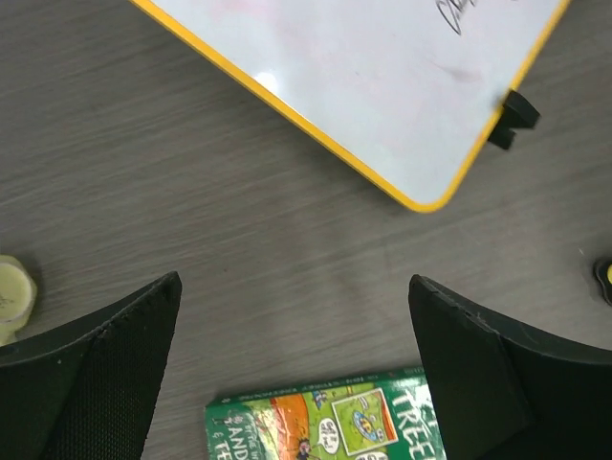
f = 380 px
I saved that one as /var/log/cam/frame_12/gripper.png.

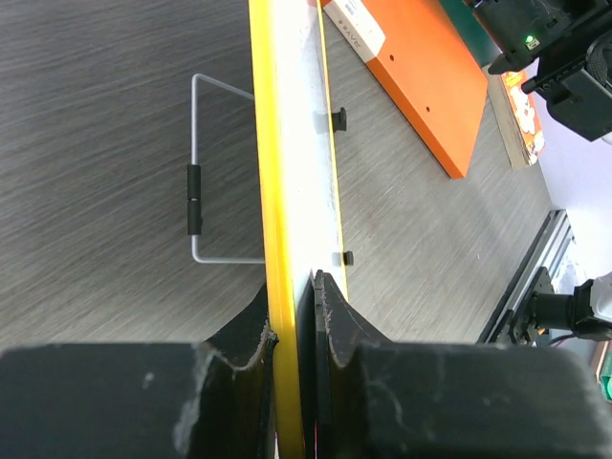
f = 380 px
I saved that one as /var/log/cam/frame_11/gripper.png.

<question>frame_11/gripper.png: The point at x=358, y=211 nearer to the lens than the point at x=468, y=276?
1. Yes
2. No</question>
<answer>1</answer>
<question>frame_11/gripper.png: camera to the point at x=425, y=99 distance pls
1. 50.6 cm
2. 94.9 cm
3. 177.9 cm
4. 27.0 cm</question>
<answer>1</answer>
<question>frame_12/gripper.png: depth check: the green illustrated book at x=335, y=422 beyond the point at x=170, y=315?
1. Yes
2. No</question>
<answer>1</answer>
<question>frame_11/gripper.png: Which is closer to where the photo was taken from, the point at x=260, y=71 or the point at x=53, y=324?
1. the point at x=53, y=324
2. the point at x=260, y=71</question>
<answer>2</answer>
